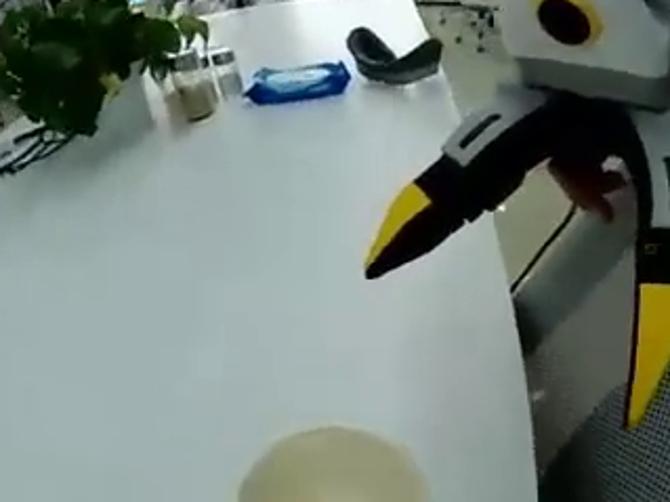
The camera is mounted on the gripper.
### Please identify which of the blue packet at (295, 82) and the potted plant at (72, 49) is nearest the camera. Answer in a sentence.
Comparing the blue packet at (295, 82) and the potted plant at (72, 49), the smaller distance from the camera belongs to the potted plant.

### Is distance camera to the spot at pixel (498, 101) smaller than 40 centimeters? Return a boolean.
True

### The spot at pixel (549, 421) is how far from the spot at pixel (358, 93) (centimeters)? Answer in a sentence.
Measured point to point, the spot at pixel (358, 93) and the spot at pixel (549, 421) are 58.5 centimeters apart.

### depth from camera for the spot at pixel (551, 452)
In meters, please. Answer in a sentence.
Looking through the camera, the spot at pixel (551, 452) is about 0.283 meters away.

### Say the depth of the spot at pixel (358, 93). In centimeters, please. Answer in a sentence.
The spot at pixel (358, 93) lies at roughly 71.6 centimeters from the camera.

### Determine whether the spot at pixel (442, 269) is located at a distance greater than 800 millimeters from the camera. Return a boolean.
False

